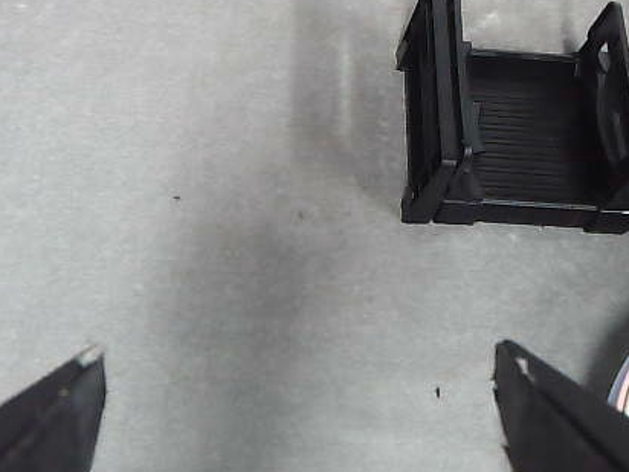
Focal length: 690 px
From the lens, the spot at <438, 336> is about 391 mm away.
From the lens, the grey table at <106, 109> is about 414 mm away.
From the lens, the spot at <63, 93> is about 414 mm away.
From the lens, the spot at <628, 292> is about 414 mm away.
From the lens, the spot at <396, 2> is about 466 mm away.
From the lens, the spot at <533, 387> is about 104 mm away.
